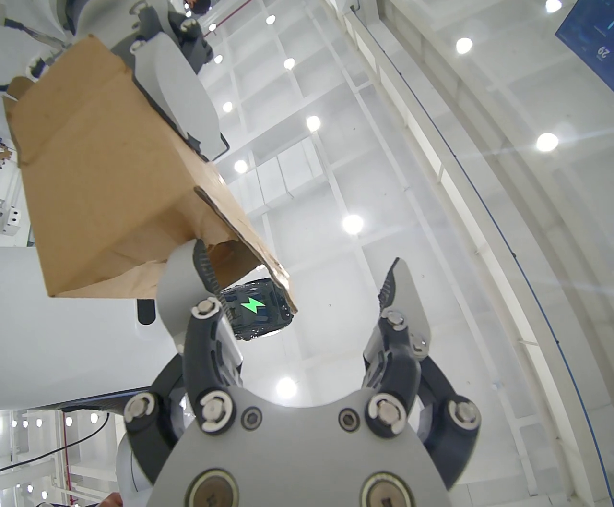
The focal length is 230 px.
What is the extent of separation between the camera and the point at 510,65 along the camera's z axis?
3.743 m

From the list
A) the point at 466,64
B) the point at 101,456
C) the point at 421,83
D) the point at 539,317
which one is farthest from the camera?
the point at 101,456

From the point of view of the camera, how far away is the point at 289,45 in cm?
612.8

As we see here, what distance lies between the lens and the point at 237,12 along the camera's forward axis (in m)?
6.466

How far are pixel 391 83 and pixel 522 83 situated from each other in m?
2.315

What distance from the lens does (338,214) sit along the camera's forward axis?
5382mm

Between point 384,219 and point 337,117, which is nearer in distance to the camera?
point 384,219

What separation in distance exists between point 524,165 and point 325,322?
4.575 m

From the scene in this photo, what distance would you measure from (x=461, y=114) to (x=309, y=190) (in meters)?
3.496

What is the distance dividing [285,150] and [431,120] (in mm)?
3549

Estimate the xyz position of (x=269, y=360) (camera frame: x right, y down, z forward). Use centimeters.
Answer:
(-71.7, 247.6, 561.3)

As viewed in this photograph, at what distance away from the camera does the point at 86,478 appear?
539.3 cm

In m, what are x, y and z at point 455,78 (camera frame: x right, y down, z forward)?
(3.001, -3.463, 4.122)

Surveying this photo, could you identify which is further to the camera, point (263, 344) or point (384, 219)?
point (263, 344)

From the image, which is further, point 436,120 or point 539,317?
point 436,120

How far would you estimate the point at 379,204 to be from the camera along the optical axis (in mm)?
4916

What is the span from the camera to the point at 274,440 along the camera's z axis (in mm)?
55

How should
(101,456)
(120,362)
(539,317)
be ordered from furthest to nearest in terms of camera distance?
(101,456), (539,317), (120,362)

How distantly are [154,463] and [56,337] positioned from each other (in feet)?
1.079

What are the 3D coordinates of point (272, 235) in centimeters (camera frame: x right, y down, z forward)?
(-69.7, -63.6, 612.8)

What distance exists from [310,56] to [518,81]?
4630mm

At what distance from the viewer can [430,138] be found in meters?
4.114

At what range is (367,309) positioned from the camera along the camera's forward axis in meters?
4.830
